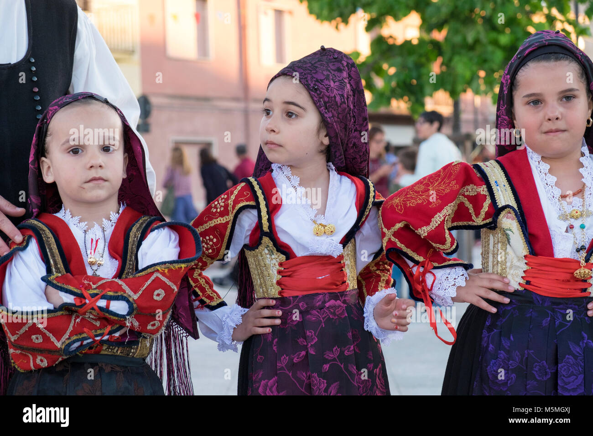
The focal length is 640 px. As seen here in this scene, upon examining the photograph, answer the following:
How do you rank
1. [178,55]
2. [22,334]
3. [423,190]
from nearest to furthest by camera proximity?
[22,334] → [423,190] → [178,55]

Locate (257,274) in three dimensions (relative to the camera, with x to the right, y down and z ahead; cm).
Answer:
(-13, 19, 218)

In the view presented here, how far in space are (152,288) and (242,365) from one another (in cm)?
55

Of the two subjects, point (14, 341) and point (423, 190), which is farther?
point (423, 190)

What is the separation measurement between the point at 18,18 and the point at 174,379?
1304 millimetres

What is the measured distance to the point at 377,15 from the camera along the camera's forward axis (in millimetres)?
6945

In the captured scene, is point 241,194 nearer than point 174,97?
Yes

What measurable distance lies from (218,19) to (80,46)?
41.3 feet

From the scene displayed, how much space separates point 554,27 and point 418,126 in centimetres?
185

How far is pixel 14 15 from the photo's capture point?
7.02ft

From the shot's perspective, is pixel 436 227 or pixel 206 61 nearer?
pixel 436 227

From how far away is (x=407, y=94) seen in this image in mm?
7105

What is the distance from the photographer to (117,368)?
1.85 metres

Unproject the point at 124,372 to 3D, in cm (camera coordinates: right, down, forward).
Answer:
(-50, 45, 186)

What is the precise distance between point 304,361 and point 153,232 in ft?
2.09

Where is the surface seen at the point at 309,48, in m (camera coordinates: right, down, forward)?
(0.31, -4.10, 15.52)

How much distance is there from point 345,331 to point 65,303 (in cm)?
88

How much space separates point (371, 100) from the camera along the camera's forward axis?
7.35m

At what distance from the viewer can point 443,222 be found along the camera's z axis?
2.00 metres

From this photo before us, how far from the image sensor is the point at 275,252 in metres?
2.13

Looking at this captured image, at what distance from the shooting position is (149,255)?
1.86 meters

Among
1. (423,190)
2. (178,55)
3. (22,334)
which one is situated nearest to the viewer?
(22,334)

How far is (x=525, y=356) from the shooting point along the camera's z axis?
77.4 inches
